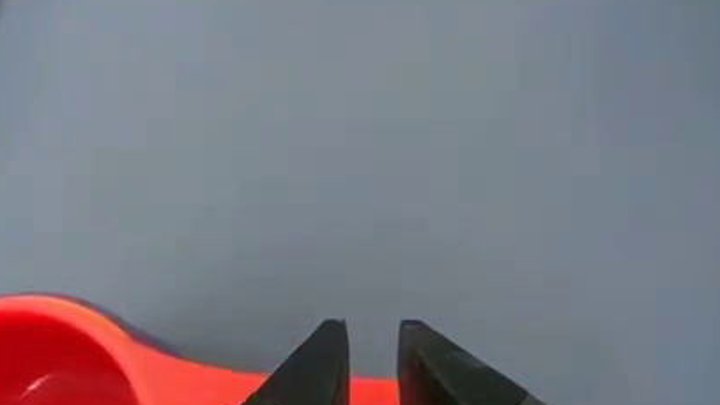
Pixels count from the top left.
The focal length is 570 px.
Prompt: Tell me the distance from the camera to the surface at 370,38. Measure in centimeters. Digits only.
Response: 19.9

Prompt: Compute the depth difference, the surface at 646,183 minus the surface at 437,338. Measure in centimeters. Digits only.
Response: 8.9

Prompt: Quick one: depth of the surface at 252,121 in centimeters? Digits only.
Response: 19.3

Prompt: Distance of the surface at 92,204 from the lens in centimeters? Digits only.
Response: 18.6

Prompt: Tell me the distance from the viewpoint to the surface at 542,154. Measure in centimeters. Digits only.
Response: 18.7

